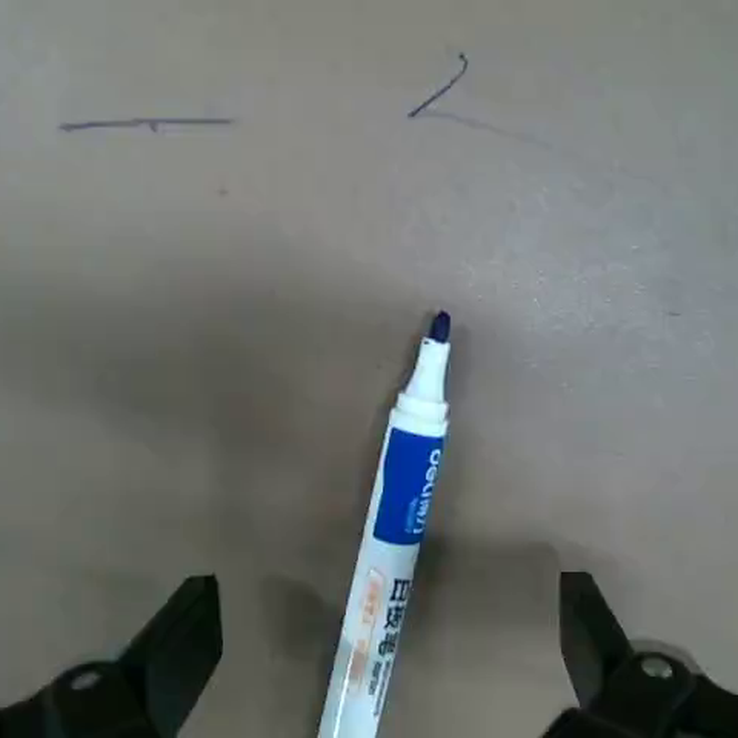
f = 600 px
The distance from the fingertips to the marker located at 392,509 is 1 in.
